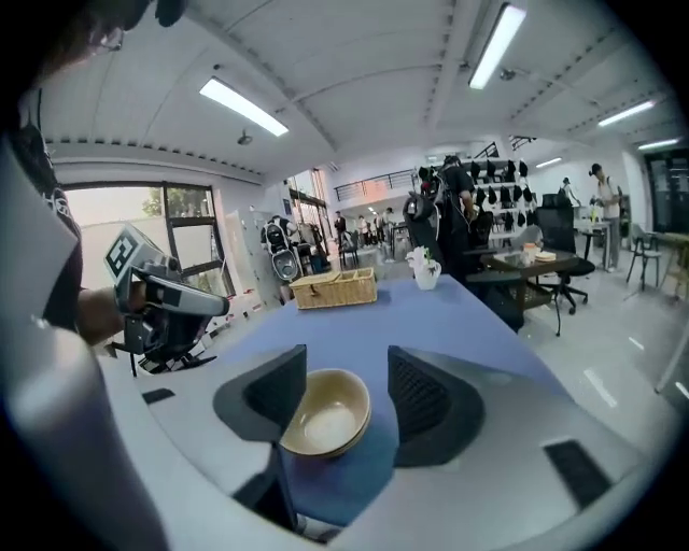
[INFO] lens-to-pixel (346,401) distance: 0.19 meters
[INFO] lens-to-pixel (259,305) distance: 2.60 meters
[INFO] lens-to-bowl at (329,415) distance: 0.18 meters
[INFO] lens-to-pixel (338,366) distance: 0.29 meters
